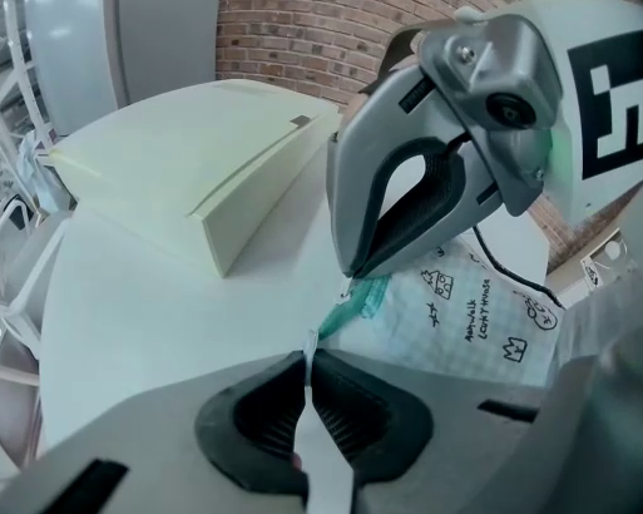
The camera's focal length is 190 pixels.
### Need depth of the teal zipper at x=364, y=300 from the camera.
12 cm

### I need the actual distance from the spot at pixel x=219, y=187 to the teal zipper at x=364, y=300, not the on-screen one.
11 cm

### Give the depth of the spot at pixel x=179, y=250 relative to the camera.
11 cm

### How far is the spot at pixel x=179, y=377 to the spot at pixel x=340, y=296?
11 cm

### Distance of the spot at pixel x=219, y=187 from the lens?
8 cm

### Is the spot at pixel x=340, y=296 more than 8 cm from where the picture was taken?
Yes

